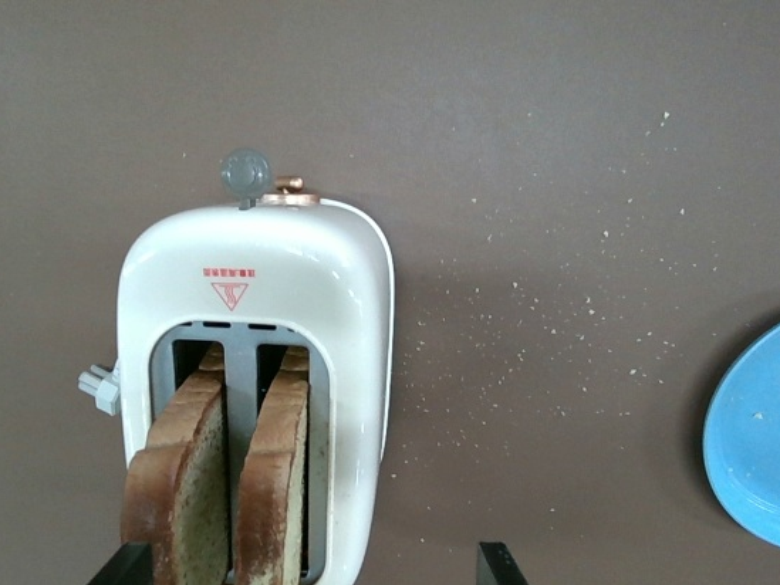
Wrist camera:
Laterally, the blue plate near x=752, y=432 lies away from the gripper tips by 12.0 inches to the right.
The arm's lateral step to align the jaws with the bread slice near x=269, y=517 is 0.8 inches to the left.
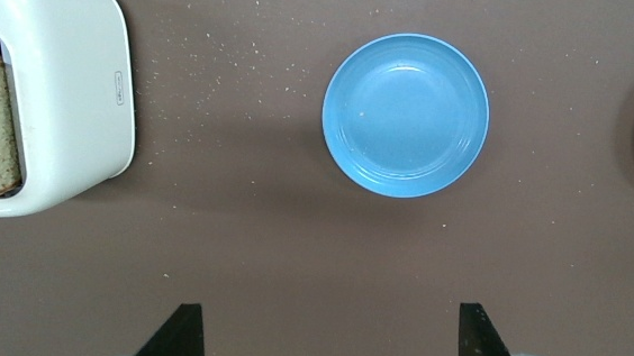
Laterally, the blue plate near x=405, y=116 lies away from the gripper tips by 2.6 inches to the right.
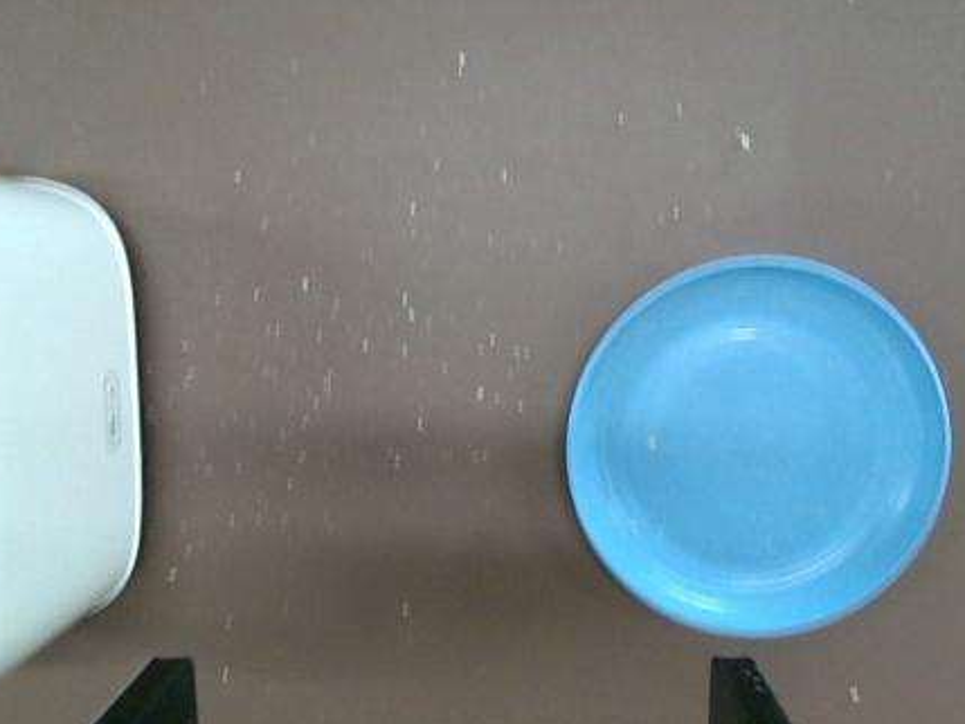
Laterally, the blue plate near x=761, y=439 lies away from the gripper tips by 5.7 inches to the right.
